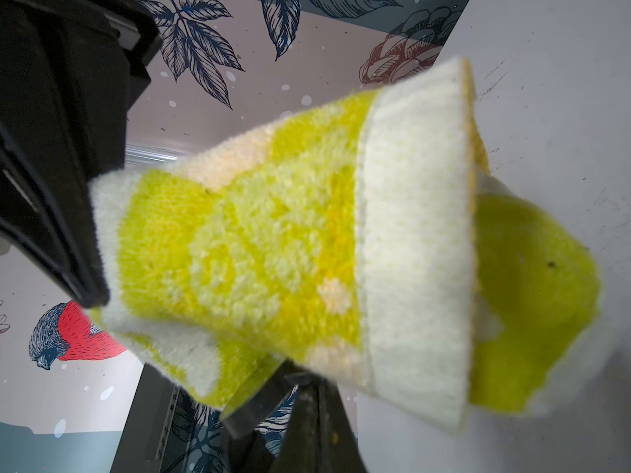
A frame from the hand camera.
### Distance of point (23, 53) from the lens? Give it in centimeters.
Around 7.0 centimeters.

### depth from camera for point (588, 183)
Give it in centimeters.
I'd say 19.8 centimeters.

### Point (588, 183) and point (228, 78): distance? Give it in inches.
Just about 22.2 inches.

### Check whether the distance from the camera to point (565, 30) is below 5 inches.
Nope

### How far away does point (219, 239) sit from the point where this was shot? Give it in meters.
The depth is 0.064 meters.

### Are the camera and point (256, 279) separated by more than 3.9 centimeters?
Yep

